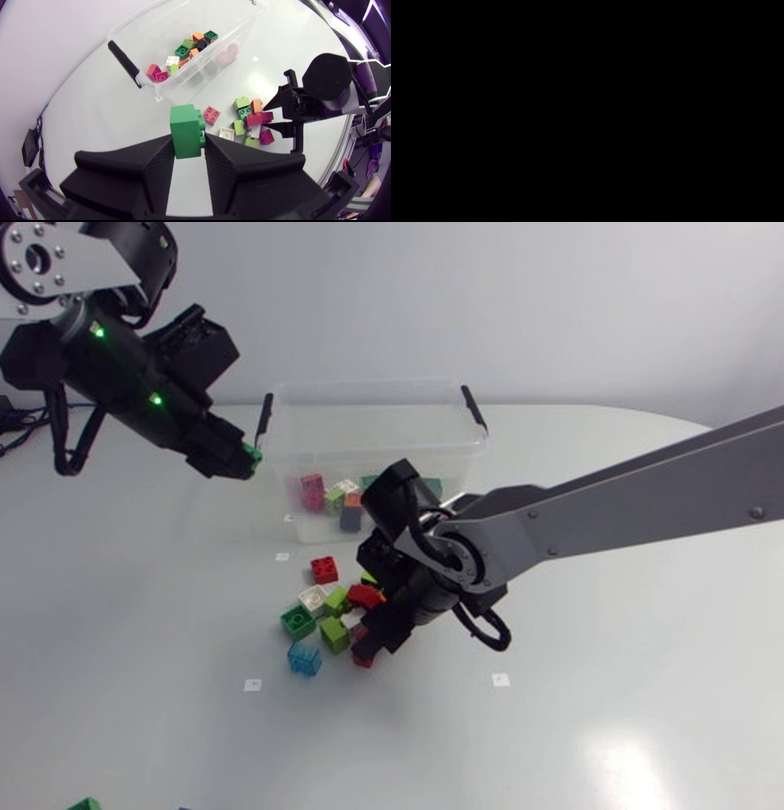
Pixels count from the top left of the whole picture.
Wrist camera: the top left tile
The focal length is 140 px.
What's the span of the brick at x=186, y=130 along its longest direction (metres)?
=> close to 0.043 metres
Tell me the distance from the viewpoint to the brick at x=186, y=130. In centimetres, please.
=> That's 9.6 centimetres.
